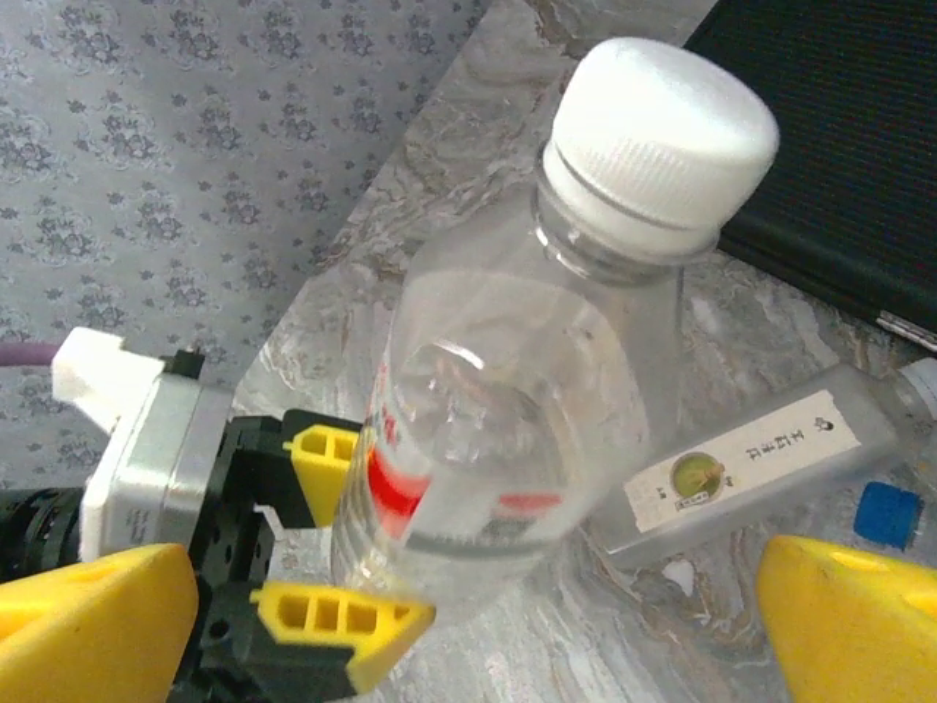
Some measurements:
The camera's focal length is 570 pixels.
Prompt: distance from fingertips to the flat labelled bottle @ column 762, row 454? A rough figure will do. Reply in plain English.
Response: Around 0.27 metres to the flat labelled bottle @ column 762, row 454.

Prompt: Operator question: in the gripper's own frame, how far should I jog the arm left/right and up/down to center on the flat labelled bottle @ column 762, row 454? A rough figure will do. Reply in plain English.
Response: Aligning the claw with the flat labelled bottle @ column 762, row 454 in the gripper's frame takes 0.16 metres right and 0.11 metres down.

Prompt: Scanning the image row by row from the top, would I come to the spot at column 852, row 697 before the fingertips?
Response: No.

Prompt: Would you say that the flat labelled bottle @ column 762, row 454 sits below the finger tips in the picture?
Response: No.

